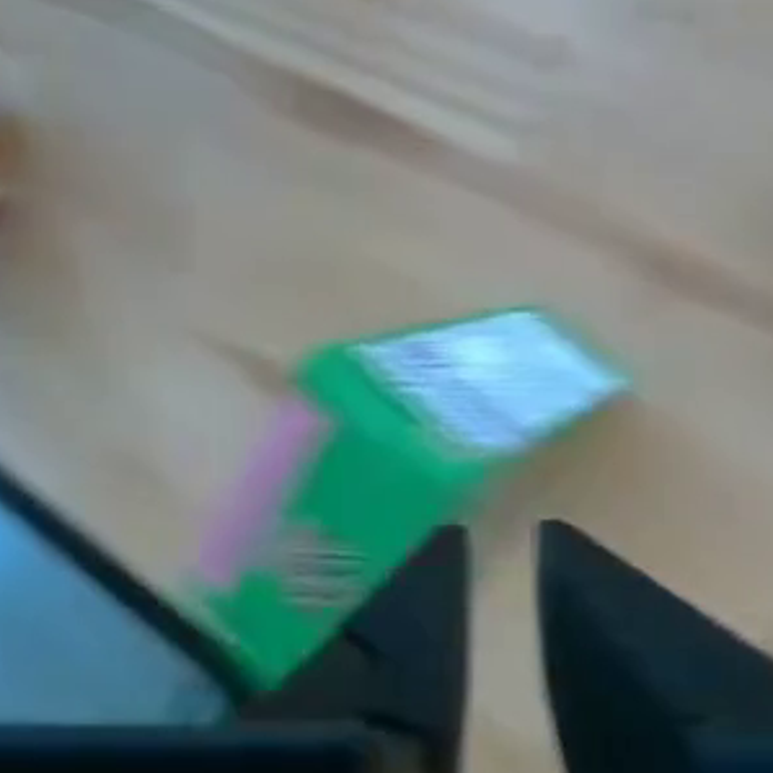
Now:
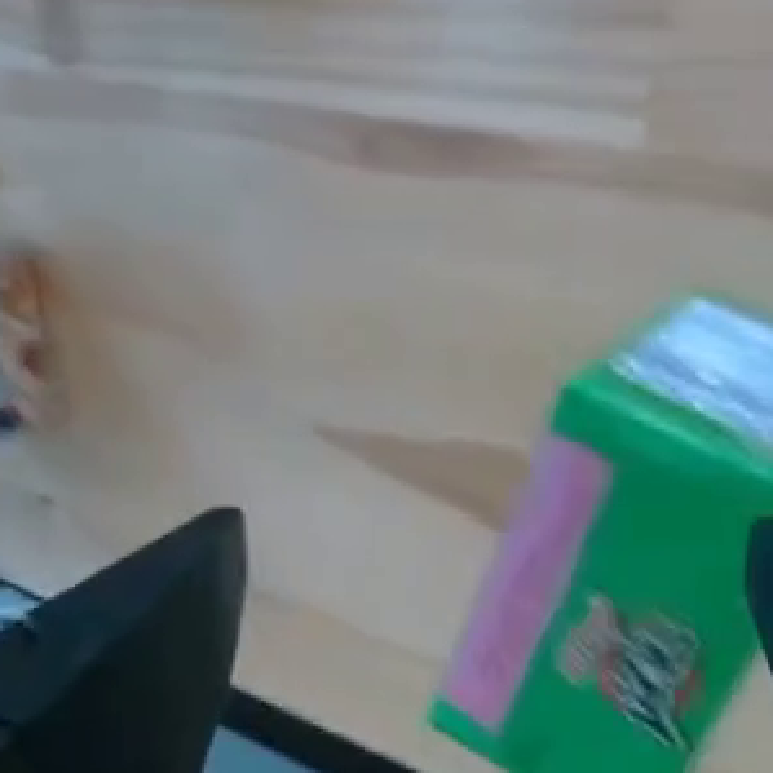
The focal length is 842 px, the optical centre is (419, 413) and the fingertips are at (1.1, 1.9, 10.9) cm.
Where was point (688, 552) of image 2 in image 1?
[354, 490]
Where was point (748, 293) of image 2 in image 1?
[574, 316]
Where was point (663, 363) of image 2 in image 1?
[409, 352]
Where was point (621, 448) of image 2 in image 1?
[341, 409]
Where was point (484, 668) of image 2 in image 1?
[220, 546]
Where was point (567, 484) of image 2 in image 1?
[284, 420]
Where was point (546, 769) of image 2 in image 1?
[246, 629]
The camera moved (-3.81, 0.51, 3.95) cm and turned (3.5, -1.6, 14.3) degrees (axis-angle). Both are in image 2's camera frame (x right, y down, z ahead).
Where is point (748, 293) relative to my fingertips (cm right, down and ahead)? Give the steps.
In image 1: (574, 316)
Lens distortion: small
Without the rotation = (574, 316) rotated by (-3.5, 1.6, -14.3) degrees = (575, 329)
Shift in x = 575 - 748 = -173 px
Pixels from centre = 575 - 419 = 156 px
Depth = (focal length · move right - pixels from centre · move ahead) / shift = (842 · (-3.81) - 156 · 3.95) / (-173) = (-3208.02 - 616.2) / (-173) = -3824.22 / (-173) = 22.1 cm
Right of the camera = (x - centre x) · depth / focal length = (748 - 419) · 22.1 / 842 = 8.6 cm
Down from the camera = (y - centre y) · depth / focal length = (293 - 413) · 22.1 / 842 = -3.1 cm
From the fingertips = (right, down, depth) - fingertips = (8.6, -3.1, 22.1) - (1.1, 1.9, 10.9) = (7.5, -5.0, 11.2) cm
Between the fingers? no
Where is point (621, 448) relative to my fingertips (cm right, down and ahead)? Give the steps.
In image 1: (341, 409)
Lens distortion: small
Without the rotation = (341, 409) rotated by (-3.5, 1.6, -14.3) degrees = (372, 476)
Shift in x = 372 - 621 = -249 px
Pixels from centre = 372 - 419 = -47 px
Depth = (focal length · move right - pixels from centre · move ahead) / shift = (842 · (-3.81) - (-47) · 3.95) / (-249) = (-3208.02 - (-185.65)) / (-249) = -3022.37 / (-249) = 12.1 cm
Right of the camera = (x - centre x) · depth / focal length = (621 - 419) · 12.1 / 842 = 2.9 cm
Down from the camera = (y - centre y) · depth / focal length = (448 - 413) · 12.1 / 842 = 0.5 cm
From the fingertips = (right, down, depth) - fingertips = (2.9, 0.5, 12.1) - (1.1, 1.9, 10.9) = (1.8, -1.4, 1.2) cm
Between the fingers? no
